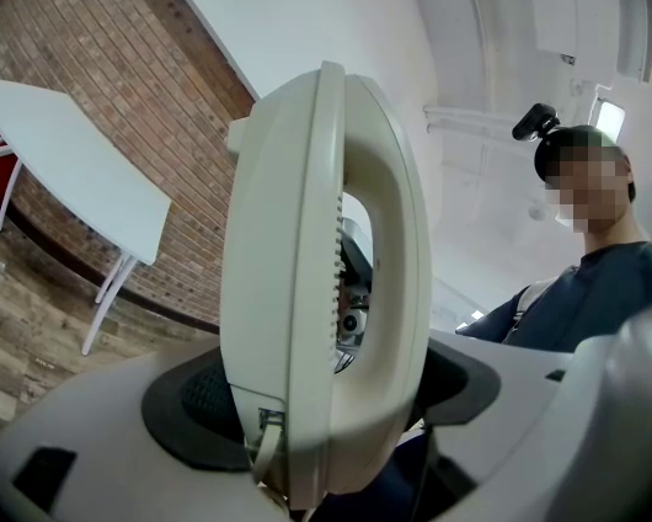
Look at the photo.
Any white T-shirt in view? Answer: no
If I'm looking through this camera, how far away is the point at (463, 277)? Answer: 240.5 centimeters
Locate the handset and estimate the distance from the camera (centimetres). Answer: (402, 272), 7.5 centimeters
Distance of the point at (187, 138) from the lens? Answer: 67.3 centimeters
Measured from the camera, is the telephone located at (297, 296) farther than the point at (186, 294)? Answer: no
